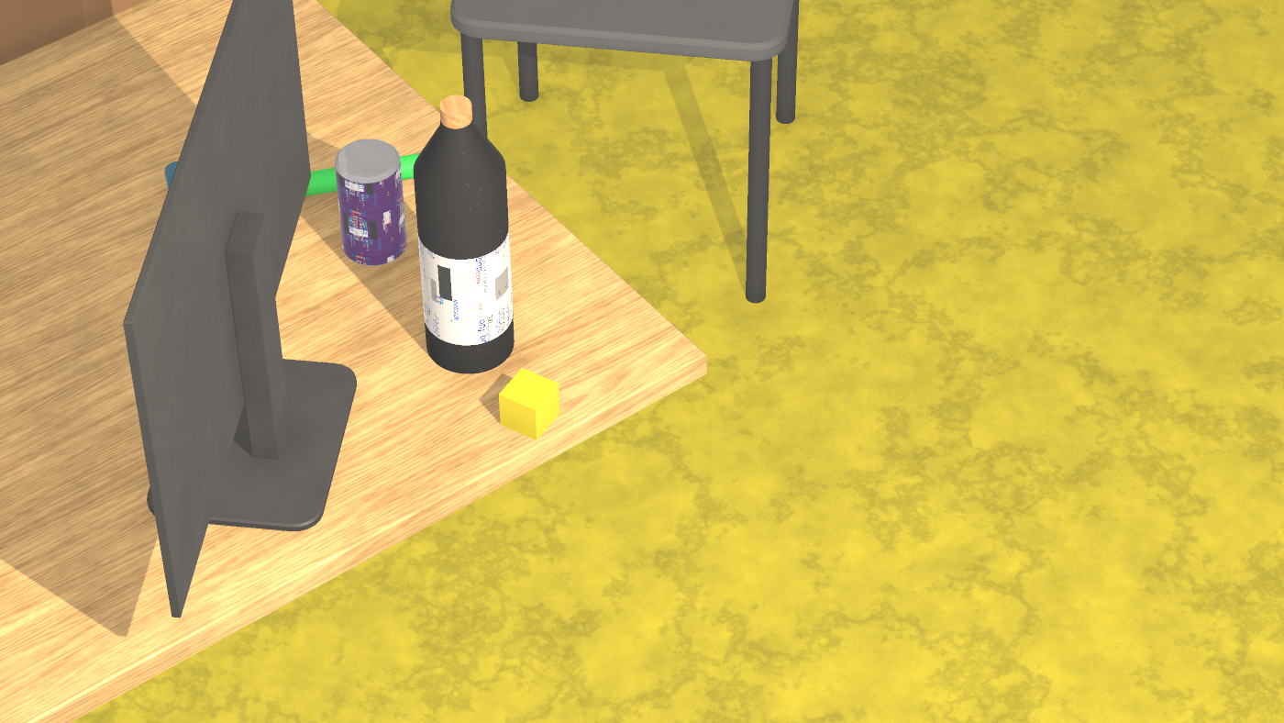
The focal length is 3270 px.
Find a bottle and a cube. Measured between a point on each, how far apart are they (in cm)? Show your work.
Bottle: at (464, 244), depth: about 311.4 cm
Cube: at (529, 404), depth: about 314.9 cm
Offset across the image: about 16.4 cm
Depth offset = 314.9 - 311.4 = 3.5 cm
Distance = sqrt(offset across the image^2 + depth offset^2) = sqrt(16.4^2 + 3.5^2) = 16.8 cm
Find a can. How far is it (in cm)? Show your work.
Position in the image: (370, 202)
Opposite edges: (365, 138), (376, 265)
Apparent span = sqrt((376 - 365)^2 + (265 - 138)^2) = 127 px
Actual span: about 13.2 cm
Depth = focal length * actual span / apparent span = 3270 * 13.2 / 127 = 339.9 cm
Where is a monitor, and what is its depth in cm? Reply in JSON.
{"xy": [220, 317], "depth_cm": 296.3}
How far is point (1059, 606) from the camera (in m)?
4.12
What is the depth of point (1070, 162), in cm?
471.1
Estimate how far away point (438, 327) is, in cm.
320.5
